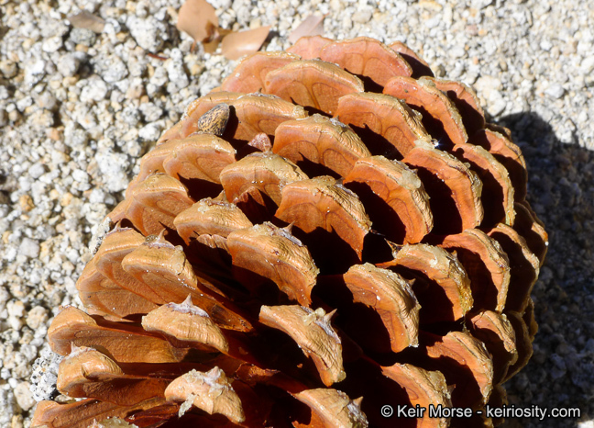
The small stone at (148,32) width in centimeters?
0.8 centimeters.
